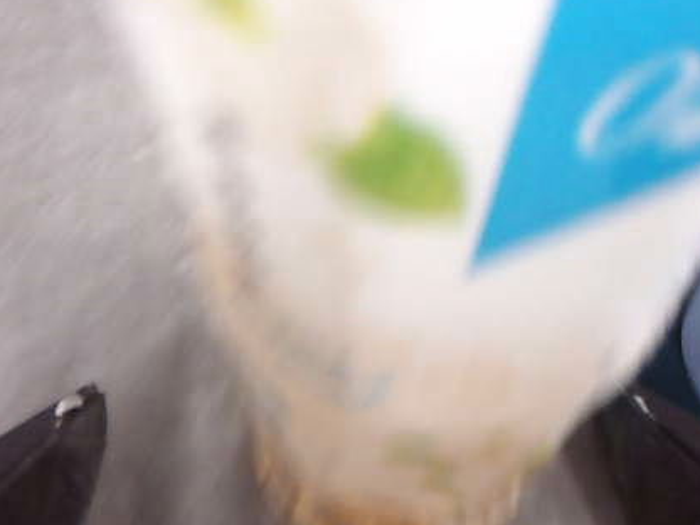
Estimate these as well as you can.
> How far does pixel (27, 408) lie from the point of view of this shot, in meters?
roughly 0.204 m
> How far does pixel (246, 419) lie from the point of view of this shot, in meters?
roughly 0.202 m
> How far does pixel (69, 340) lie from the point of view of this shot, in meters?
roughly 0.213 m
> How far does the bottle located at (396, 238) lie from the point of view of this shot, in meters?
roughly 0.070 m
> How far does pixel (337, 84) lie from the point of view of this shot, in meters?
roughly 0.060 m
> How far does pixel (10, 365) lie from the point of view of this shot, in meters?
roughly 0.209 m
